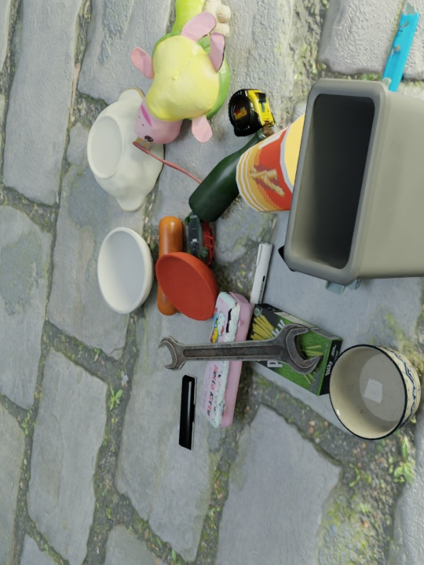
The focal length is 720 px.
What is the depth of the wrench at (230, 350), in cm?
102.2
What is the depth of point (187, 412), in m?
1.182
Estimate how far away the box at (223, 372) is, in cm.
107.7
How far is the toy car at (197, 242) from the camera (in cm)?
112.8
